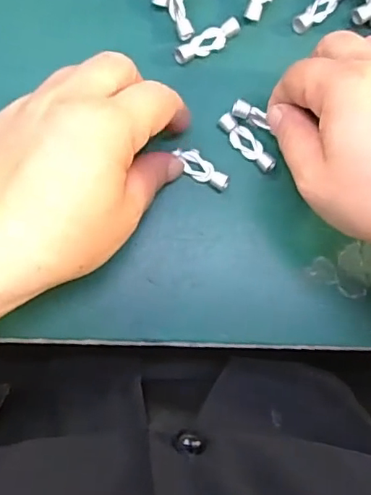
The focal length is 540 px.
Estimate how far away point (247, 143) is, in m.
0.287
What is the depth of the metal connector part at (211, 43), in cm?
29.1
